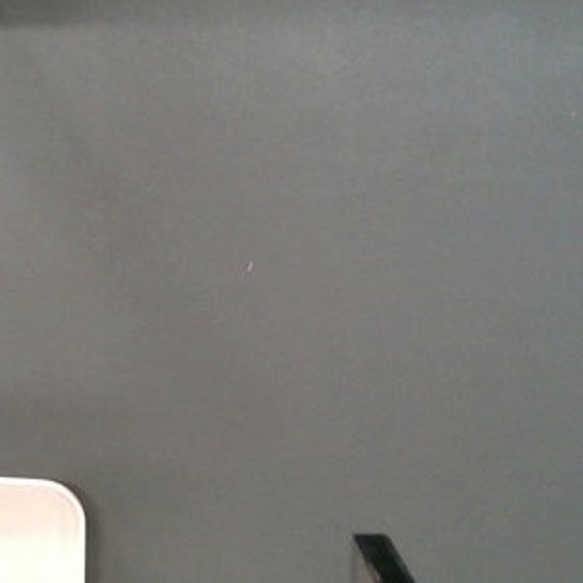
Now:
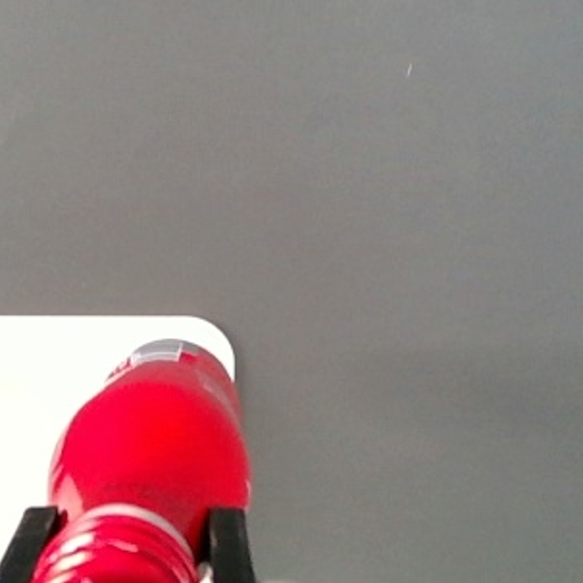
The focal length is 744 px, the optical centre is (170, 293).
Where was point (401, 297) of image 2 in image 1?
[247, 471]
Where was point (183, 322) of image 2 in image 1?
[42, 484]
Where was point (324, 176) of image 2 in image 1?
[173, 357]
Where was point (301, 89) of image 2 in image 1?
[152, 278]
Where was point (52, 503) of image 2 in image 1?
moved
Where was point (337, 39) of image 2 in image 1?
[185, 236]
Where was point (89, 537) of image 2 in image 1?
moved
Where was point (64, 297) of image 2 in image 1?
out of view
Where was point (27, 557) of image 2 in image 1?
on the gripper
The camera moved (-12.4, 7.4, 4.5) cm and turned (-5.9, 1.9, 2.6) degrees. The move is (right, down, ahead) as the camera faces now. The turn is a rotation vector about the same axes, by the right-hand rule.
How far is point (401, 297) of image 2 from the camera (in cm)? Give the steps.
Match in image 1: (247, 471)
Lens distortion: small
Without the rotation = (247, 471) rotated by (5.9, -1.9, -2.6) degrees = (227, 388)
Disparity in x = 227 - 401 = -174 px
Pixels from centre = 227 - 170 = 57 px
Depth = (focal length × move right - pixels from centre × move ahead) / disparity = (744 × (-12.4) - 57 × 4.5) / (-174) = (-9225.6 - 256.5) / (-174) = -9482.1 / (-174) = 54.5 cm
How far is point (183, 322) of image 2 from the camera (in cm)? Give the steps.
Match in image 1: (42, 484)
Lens distortion: small
Without the rotation = (42, 484) rotated by (5.9, -1.9, -2.6) degrees = (26, 411)
Disparity in x = 26 - 183 = -157 px
Pixels from centre = 26 - 170 = -144 px
Depth = (focal length × move right - pixels from centre × move ahead) / disparity = (744 × (-12.4) - (-144) × 4.5) / (-157) = (-9225.6 - (-648)) / (-157) = -8577.6 / (-157) = 54.6 cm
